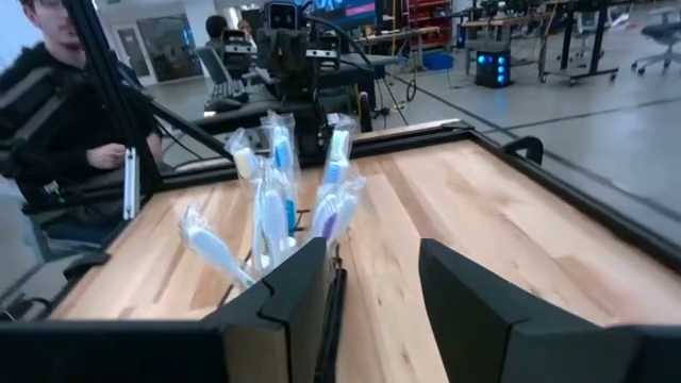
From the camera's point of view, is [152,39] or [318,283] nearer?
[318,283]

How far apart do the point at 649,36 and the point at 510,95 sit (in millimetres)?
2188

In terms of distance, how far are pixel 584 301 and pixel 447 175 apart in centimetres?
33.9

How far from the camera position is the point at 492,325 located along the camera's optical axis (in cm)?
6.3

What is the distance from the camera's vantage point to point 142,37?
4473 millimetres

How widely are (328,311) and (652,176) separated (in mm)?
2763

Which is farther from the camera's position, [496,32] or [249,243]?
[496,32]

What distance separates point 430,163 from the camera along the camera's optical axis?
0.711 meters

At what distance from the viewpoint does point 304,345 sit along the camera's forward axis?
75mm

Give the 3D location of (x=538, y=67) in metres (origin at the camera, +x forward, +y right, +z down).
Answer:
(4.761, 2.747, -1.740)

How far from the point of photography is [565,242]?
0.431 meters

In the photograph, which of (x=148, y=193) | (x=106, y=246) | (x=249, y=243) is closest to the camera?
(x=249, y=243)

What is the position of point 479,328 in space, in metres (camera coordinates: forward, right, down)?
(0.067, 0.027, 0.026)

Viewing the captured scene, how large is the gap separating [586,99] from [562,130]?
108.5 centimetres

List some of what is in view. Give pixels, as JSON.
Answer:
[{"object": "person", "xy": [48, 96]}]

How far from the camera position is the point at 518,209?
1.681 feet

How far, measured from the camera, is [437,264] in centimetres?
8.6

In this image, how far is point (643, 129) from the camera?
290.4 centimetres
